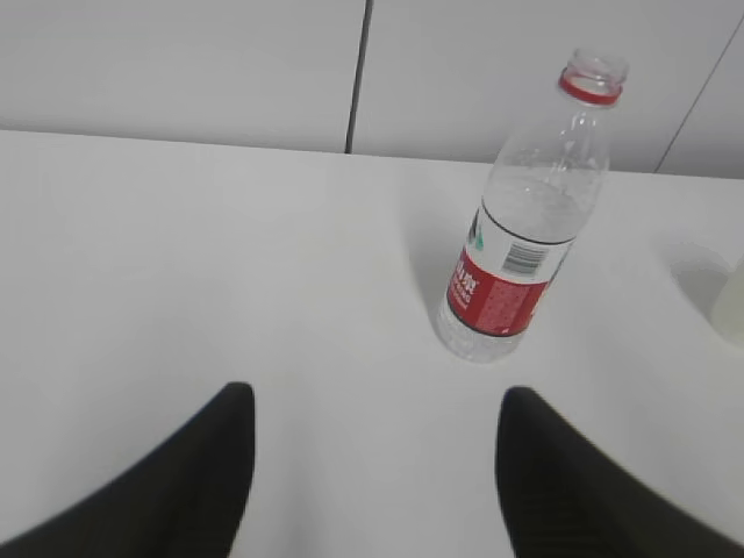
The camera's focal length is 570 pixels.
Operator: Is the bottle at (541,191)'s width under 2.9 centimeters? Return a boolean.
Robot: False
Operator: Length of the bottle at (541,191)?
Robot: Roughly 21.3 centimeters
